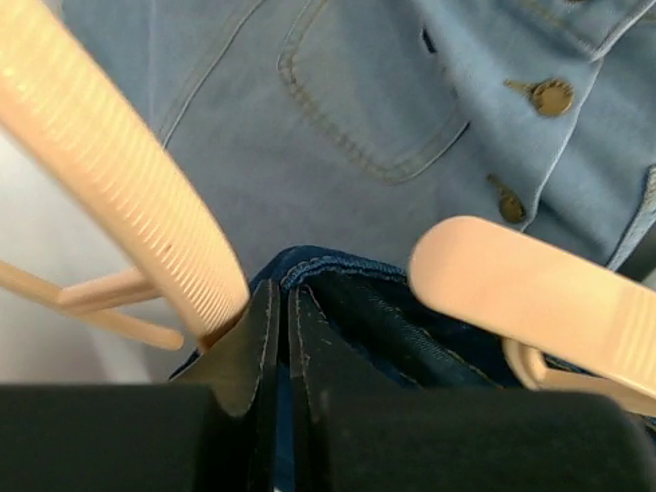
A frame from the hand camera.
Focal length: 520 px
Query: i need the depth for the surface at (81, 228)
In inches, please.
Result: 17.3
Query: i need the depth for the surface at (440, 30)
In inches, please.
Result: 9.6
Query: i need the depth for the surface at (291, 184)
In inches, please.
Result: 15.2
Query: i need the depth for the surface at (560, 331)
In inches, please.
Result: 5.3
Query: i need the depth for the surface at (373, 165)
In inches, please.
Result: 13.4
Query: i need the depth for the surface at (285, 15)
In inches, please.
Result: 12.6
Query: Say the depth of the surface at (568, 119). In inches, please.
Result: 9.5
